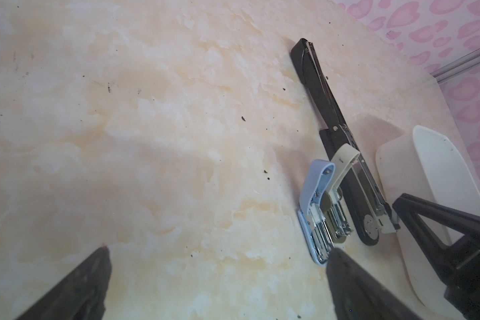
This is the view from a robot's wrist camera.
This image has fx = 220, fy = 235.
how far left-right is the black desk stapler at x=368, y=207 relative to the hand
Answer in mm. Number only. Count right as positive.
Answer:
+199
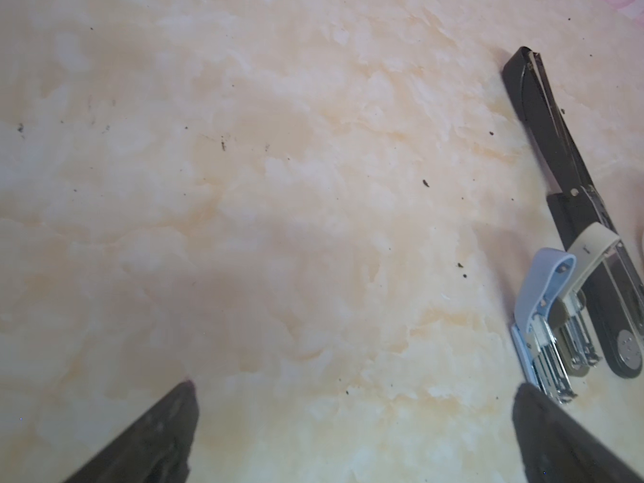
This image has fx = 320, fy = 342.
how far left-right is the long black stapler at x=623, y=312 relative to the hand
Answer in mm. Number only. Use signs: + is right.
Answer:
+225
